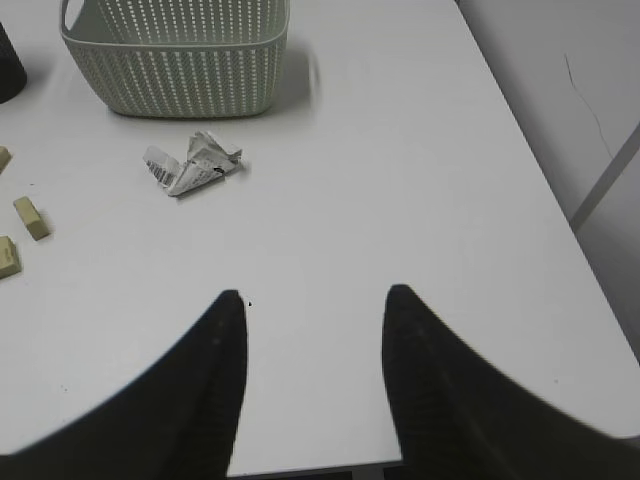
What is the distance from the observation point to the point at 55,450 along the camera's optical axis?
2.37 inches

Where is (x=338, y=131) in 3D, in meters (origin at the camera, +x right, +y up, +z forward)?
(0.016, 0.091, 0.496)

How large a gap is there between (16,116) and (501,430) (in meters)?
0.557

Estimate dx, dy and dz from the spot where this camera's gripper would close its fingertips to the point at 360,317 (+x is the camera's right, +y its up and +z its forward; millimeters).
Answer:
(30, -47, 249)

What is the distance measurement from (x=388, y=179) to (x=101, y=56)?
0.276 meters

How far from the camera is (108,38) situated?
524mm

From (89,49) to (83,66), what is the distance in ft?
0.087

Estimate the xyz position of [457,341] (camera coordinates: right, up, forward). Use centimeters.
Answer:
(2.5, -2.3, 9.2)

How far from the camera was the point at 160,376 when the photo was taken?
0.262 ft

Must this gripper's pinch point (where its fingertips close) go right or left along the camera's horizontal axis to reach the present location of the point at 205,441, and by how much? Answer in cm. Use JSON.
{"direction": "left", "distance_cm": 1.7}

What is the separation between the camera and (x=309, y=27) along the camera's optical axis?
61.1 cm

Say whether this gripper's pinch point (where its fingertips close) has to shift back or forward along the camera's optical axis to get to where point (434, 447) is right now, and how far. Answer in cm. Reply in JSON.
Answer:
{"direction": "back", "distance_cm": 4.0}

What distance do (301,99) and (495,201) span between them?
22.6cm

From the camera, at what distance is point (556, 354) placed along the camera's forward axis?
35.8 centimetres

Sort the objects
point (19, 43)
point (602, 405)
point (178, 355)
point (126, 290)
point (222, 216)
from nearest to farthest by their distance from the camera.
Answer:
point (178, 355) < point (602, 405) < point (126, 290) < point (222, 216) < point (19, 43)

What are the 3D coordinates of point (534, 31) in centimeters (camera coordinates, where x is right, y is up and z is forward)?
(22.3, 19.9, 52.0)

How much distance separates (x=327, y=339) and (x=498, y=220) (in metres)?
0.189

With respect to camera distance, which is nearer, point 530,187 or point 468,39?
point 530,187

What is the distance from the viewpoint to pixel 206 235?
411mm

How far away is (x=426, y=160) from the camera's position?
18.69 inches

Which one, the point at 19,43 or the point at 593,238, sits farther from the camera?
the point at 19,43

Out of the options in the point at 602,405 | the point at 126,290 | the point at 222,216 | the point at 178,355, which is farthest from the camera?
the point at 222,216

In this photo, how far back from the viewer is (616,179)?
41.5 centimetres

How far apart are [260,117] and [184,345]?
437 mm

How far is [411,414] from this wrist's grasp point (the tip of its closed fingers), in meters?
0.033

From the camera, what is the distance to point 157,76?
446 millimetres

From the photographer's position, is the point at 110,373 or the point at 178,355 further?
the point at 110,373
